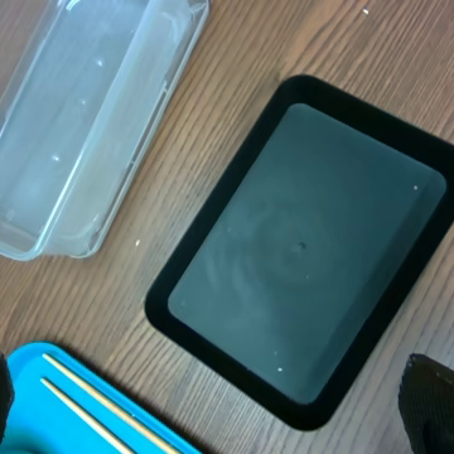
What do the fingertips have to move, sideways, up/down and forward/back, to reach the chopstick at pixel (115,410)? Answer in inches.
left: 3.4 inches, down: 10.2 inches and forward: 8.4 inches
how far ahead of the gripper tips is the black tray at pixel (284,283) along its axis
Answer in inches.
~10.1 inches
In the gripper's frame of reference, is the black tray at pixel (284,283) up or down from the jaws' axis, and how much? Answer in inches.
down: 5.5 inches
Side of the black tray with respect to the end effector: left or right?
right
